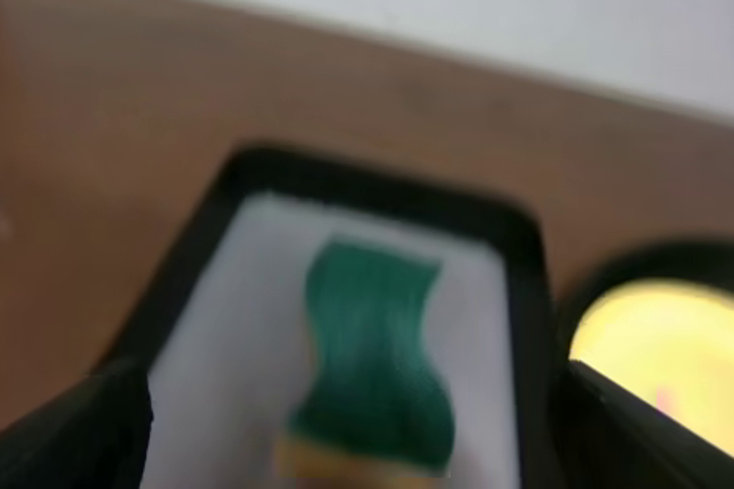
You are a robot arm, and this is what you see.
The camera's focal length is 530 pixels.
Operator: After spinning the image a full circle, would the yellow plate at pixel (713, 361) lie right or left of centre?
Robot: right
Operator: To back away from the yellow plate at pixel (713, 361), should the gripper move toward the left or right side of the image?
Robot: left
